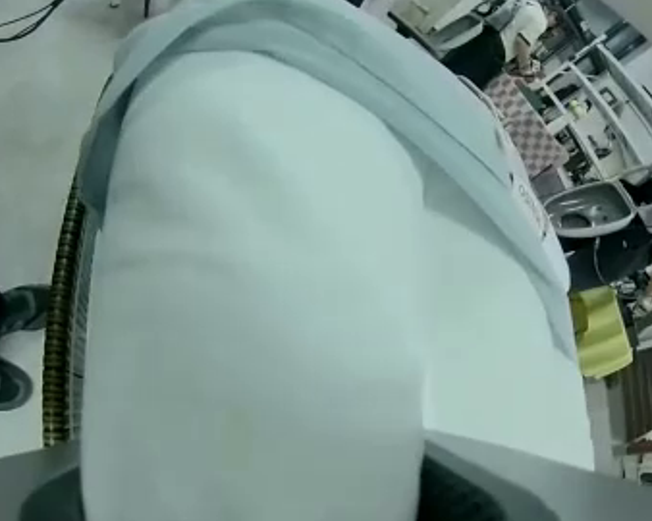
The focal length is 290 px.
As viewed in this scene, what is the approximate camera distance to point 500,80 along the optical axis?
2026 mm

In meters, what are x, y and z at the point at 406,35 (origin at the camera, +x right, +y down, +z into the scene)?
(0.355, -0.931, 1.061)

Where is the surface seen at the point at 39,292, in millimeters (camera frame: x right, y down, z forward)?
(-747, 70, 543)

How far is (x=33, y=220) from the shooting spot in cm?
61.1

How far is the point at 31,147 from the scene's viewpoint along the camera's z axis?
0.67 meters

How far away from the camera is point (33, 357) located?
503mm

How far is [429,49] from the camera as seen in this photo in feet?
3.48

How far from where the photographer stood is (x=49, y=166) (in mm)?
685

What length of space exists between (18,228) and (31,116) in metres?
0.49

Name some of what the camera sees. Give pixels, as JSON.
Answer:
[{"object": "white pillow", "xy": [267, 371]}]

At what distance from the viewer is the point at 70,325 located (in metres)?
0.14

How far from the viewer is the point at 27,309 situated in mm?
498
